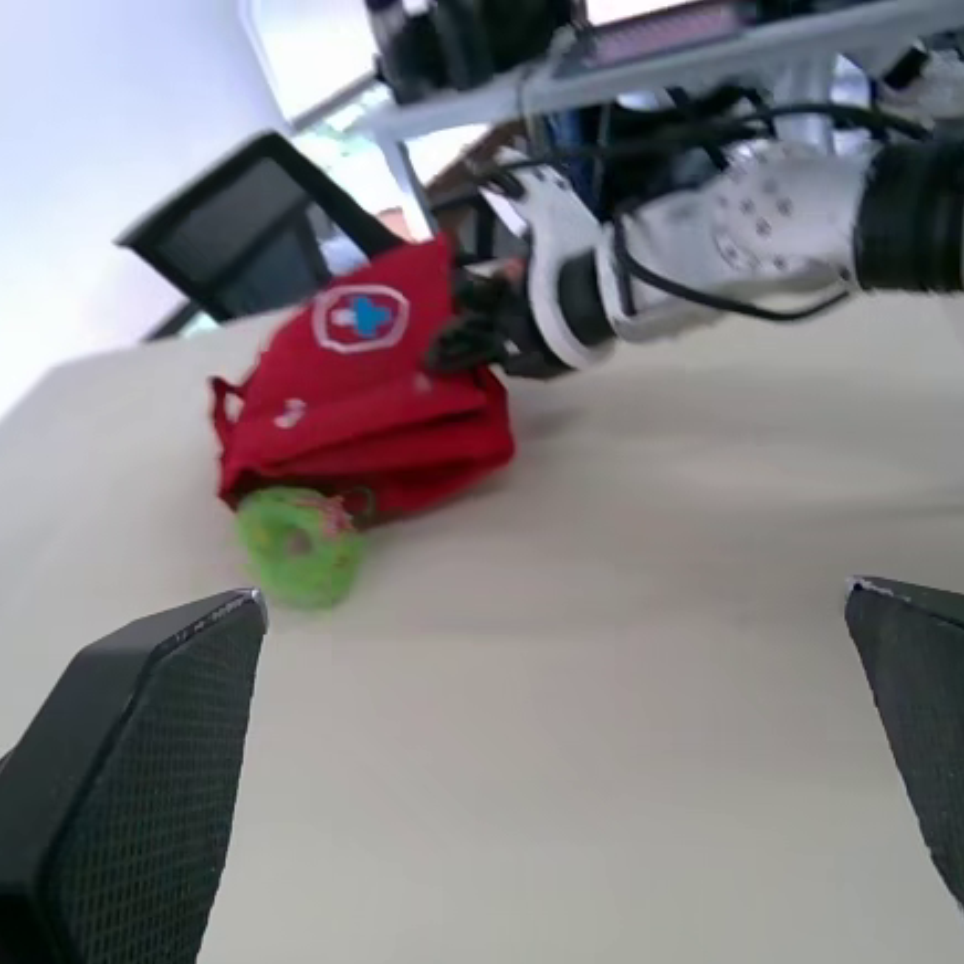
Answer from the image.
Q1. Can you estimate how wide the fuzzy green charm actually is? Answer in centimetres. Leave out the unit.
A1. 6.2

